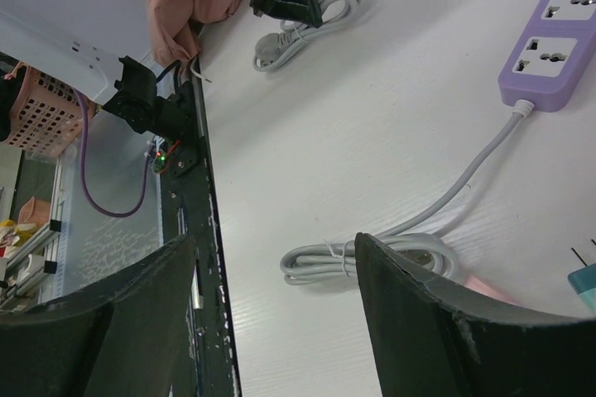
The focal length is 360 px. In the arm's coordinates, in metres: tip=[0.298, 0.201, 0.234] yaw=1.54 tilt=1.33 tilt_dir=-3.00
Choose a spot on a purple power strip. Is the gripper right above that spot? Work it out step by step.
Purple power strip: at (545, 90)
Going straight down, the gripper lands at: (424, 295)
Offset right in the image ≈ 0.125 m
Offset up in the image ≈ 0.144 m
Image right, in the arm's axes = (cos(yaw), sin(yaw)) = (cos(1.54), sin(1.54)) = (0.031, 1.000)
Image up, in the arm's axes = (-sin(yaw), cos(yaw)) = (-1.000, 0.031)
Move = offset right × image right + offset up × image up = 0.125 × (0.031, 1.000) + 0.144 × (-1.000, 0.031) = (-0.140, 0.129) m
Goal = tip + move = (0.298, 0.201) + (-0.140, 0.129) = (0.158, 0.330) m
Length of the move = √((-0.140)² + 0.129²) = 0.190 m
Lined up (within 0.02 m)? 0.190 ≥ 0.02, so no
